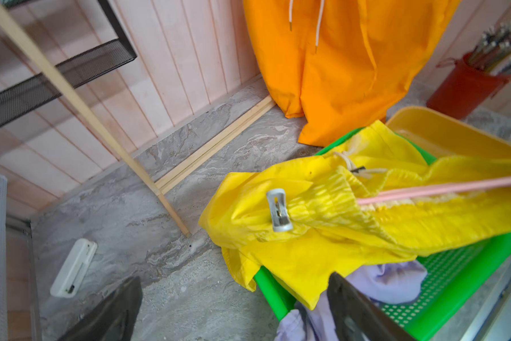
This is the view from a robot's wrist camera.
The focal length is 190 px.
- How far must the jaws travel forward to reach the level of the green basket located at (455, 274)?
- Along where the gripper points, the separation between its tips and the green basket located at (455, 274) is 11.5 cm.
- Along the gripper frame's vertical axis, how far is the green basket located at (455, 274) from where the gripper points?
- For the arm to point straight at the green basket located at (455, 274), its up/down shift in the gripper's own frame is 14.6 cm down.
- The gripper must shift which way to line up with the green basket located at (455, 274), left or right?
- Relative to the gripper, the green basket located at (455, 274) is on the right.
